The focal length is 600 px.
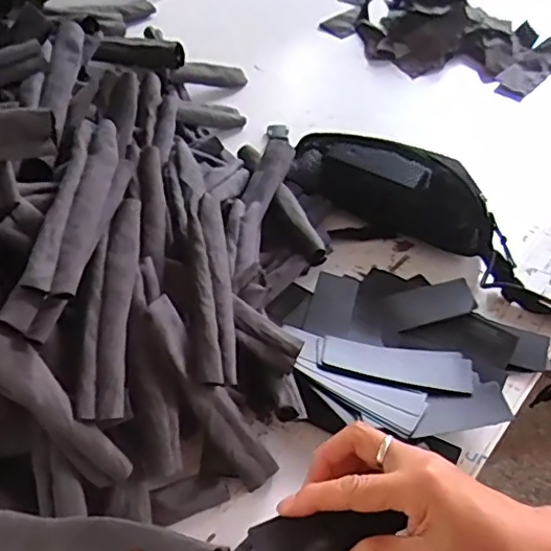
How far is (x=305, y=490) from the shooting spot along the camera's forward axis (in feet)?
1.124

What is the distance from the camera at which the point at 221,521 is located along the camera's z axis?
20.31 inches

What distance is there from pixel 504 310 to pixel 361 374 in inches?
8.29

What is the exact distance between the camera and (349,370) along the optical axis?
58.0cm

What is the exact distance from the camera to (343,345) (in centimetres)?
60.7

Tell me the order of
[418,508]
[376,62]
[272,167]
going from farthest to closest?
[376,62] > [272,167] > [418,508]

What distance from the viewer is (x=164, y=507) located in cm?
50.6

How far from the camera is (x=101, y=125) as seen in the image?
0.551m

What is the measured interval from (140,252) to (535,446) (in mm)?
1171

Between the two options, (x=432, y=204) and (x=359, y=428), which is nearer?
(x=359, y=428)

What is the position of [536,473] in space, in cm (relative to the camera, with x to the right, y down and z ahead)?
(60.4, 45.6, 131.7)

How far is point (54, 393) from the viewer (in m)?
0.454

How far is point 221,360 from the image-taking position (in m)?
0.503

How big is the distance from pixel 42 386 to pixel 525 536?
34.3 centimetres

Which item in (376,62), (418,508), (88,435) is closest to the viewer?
(418,508)

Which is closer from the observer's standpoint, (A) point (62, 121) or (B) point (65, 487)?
(B) point (65, 487)

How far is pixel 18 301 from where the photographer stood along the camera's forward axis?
44.5 cm

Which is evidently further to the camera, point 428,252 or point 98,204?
point 428,252

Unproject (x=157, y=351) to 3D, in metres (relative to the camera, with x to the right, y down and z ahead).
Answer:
(-0.098, 0.064, 0.503)

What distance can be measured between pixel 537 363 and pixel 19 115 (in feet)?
1.762

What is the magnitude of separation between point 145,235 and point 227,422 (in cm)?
18.0

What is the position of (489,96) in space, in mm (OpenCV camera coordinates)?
(354, -292, 993)

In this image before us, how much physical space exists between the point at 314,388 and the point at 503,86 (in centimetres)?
70.2
